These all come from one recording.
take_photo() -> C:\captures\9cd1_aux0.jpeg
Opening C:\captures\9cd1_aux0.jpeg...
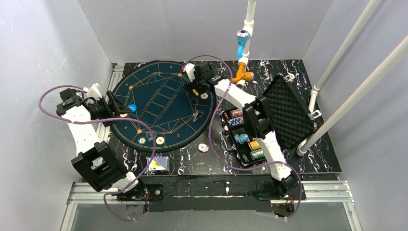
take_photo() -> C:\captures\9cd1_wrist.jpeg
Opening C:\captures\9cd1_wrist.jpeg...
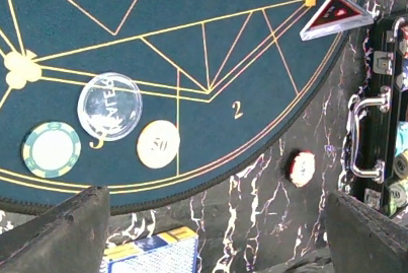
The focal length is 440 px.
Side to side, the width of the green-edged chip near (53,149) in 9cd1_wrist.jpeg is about 0.04 m.
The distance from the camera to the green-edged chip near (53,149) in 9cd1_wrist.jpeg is 0.30 m.
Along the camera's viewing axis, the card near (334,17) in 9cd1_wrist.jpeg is 0.44 m out.
